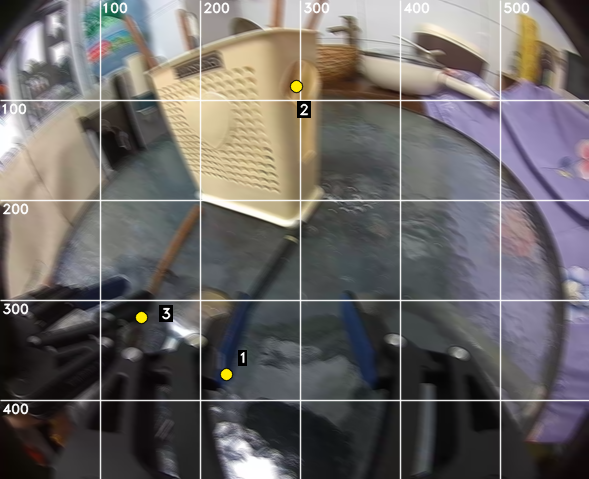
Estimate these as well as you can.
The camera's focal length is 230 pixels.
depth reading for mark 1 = 2.7 inches
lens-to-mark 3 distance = 6.0 inches
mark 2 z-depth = 4.9 inches
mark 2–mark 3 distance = 8.4 inches
